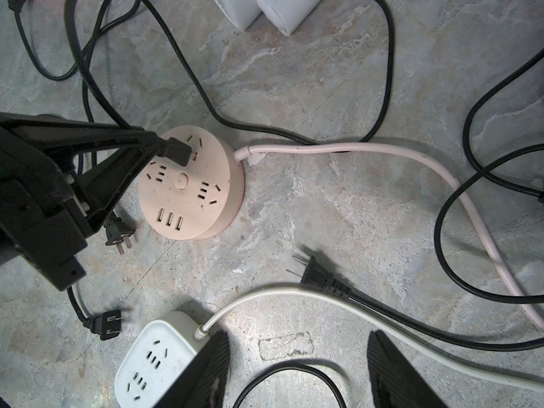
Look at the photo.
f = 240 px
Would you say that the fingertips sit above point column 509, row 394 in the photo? Yes.
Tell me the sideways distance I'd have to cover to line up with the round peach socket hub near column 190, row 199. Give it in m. 0.104 meters to the left, more or less.
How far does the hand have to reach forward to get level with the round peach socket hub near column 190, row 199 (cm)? It's 15.1 centimeters.
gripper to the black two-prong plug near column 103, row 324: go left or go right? Left.
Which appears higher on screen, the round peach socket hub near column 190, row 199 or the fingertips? In the photo, the round peach socket hub near column 190, row 199 appears higher than the fingertips.
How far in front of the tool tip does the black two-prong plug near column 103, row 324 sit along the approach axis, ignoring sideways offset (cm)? 11.8 centimeters from the fingertips.
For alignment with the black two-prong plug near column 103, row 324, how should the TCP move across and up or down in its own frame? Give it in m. It's 0.213 meters to the left and 0.135 meters down.
